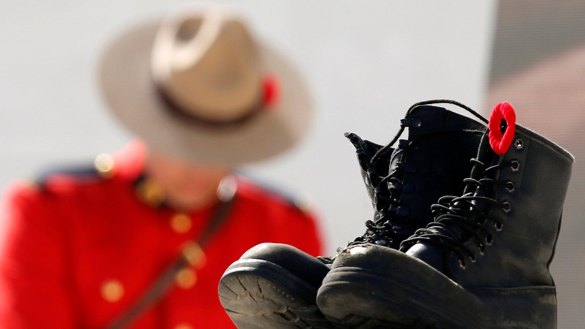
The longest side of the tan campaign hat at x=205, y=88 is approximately 1.2 ft.
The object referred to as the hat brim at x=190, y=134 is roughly 1.2 ft long.
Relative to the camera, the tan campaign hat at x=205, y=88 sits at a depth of 5.5 ft.
